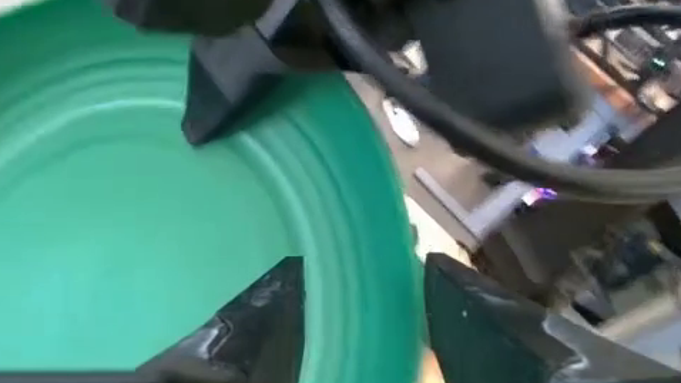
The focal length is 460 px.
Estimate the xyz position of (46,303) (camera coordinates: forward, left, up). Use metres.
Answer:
(0.176, 0.117, -0.045)

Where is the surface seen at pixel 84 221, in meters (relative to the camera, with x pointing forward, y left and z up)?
(0.187, 0.107, -0.012)

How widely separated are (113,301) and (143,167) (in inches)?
2.19

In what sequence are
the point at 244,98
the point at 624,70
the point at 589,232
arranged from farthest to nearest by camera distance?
the point at 624,70 > the point at 589,232 > the point at 244,98

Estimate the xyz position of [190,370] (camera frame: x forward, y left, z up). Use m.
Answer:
(0.057, 0.019, -0.023)

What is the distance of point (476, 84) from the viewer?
0.12 metres

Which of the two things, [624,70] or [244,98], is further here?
[624,70]

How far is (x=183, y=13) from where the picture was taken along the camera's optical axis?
8.1 centimetres

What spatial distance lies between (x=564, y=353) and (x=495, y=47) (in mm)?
80

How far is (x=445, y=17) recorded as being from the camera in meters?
0.12

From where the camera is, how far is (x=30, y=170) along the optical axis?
189 millimetres

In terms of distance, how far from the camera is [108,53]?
194mm

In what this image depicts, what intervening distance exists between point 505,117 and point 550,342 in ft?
0.23

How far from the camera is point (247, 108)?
6.54 inches

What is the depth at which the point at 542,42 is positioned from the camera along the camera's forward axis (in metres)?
0.11

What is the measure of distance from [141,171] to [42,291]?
0.202 feet

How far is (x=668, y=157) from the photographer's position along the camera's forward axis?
0.31 metres

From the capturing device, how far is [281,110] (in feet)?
0.55

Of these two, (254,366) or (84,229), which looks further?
(84,229)

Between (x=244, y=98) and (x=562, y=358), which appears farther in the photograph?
(x=244, y=98)

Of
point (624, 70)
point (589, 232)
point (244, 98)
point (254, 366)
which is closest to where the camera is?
point (254, 366)

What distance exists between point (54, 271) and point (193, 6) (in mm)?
149

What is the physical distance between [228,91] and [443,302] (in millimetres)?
104
